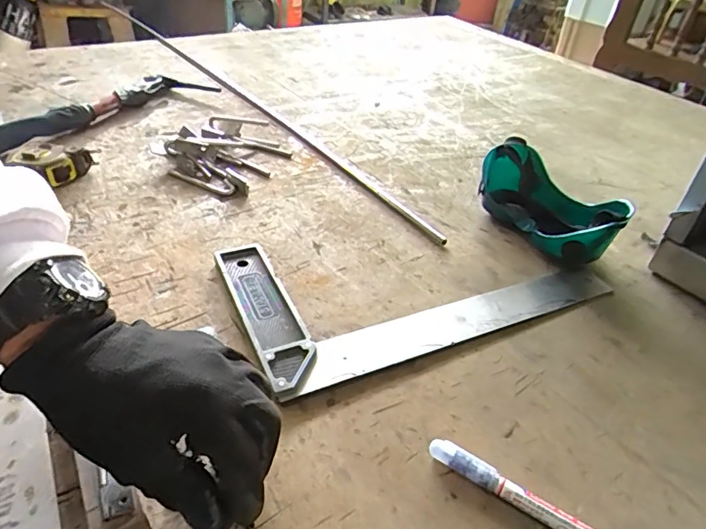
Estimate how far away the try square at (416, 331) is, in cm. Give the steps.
Edges: (275, 396), (608, 286)
Real span ~ 34.4 cm
Apparent span = sqrt((608 - 275)**2 + (396 - 286)**2) = 351 px
Focal length ~ 490 px
Distance = focal length * real span / apparent span = 490 * 34.4 / 351 = 48.0 cm
